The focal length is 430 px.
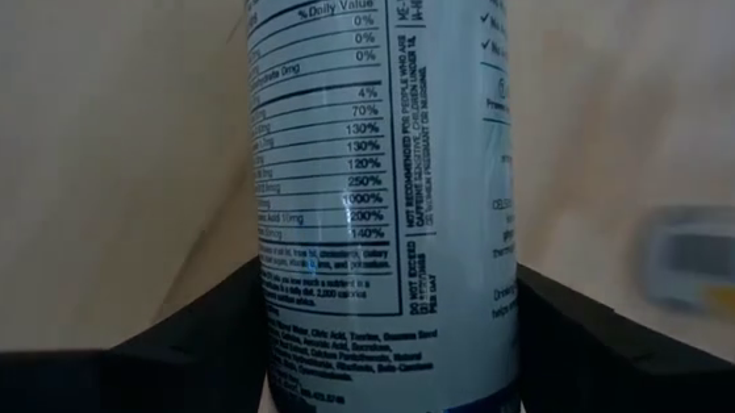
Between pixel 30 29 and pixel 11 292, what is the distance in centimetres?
7.3

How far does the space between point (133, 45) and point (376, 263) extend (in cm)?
10.7

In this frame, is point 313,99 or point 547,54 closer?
point 313,99

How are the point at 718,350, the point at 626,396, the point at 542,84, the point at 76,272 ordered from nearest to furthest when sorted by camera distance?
the point at 626,396
the point at 76,272
the point at 542,84
the point at 718,350

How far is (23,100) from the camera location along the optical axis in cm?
11.4

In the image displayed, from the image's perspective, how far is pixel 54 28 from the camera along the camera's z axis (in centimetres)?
11.6

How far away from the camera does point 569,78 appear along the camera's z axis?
20.4cm

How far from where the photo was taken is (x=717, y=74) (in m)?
0.257

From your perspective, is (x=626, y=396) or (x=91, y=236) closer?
(x=626, y=396)

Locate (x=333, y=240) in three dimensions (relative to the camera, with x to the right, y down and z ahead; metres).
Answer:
(-0.006, 0.006, 0.073)

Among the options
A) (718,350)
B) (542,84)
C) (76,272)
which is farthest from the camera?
(718,350)

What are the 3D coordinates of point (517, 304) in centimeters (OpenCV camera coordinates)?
(3.0, 2.0, 8.6)

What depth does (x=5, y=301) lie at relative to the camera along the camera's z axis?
11.2 cm

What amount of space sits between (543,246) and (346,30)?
160mm

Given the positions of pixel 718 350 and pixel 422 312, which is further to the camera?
pixel 718 350

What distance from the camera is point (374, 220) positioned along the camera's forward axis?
7.1 cm

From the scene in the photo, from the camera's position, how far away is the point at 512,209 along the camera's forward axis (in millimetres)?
84

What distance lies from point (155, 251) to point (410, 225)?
92mm

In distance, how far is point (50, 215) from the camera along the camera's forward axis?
4.58 inches

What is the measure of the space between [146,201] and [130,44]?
47 millimetres

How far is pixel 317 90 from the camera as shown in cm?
7.3

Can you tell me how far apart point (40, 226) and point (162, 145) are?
4.0 cm

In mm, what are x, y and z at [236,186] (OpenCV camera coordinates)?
(-43, -7, 139)
